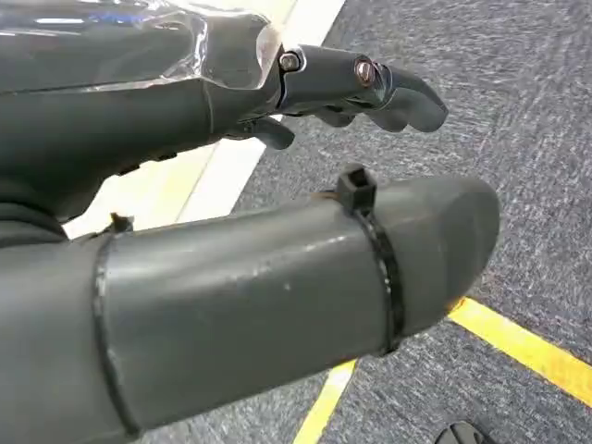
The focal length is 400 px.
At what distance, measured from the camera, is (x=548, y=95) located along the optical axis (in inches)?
18.02

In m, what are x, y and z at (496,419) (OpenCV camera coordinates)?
(0.220, 0.218, 0.410)

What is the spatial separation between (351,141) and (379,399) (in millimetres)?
407

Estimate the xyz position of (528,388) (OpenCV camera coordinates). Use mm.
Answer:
(248, 178, 395)

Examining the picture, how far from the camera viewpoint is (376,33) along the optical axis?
708mm

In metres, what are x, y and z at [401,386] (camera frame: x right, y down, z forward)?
(0.137, 0.212, 0.497)

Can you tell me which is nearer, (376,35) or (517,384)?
(517,384)

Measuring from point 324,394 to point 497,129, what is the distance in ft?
1.46

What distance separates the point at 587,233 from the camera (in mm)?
391

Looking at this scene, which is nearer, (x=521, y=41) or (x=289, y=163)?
(x=521, y=41)

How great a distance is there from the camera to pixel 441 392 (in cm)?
46.1

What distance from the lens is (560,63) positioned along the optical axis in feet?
1.50

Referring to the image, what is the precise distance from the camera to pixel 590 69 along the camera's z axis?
1.410 feet

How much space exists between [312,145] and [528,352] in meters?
0.49

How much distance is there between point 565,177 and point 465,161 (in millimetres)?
127

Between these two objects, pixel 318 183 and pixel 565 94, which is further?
pixel 318 183

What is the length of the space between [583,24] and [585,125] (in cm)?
13.8

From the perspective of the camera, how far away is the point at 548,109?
455 millimetres

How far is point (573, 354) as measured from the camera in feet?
1.23

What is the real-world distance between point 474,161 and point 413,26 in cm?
29.1

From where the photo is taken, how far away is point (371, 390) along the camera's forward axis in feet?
1.73
